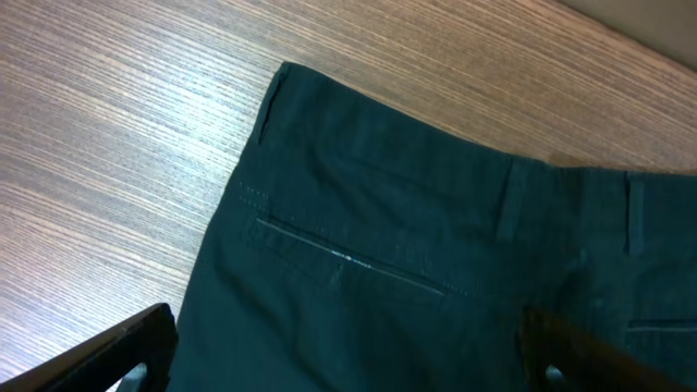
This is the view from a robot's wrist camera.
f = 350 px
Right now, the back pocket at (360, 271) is 13.0 cm from the gripper tips.
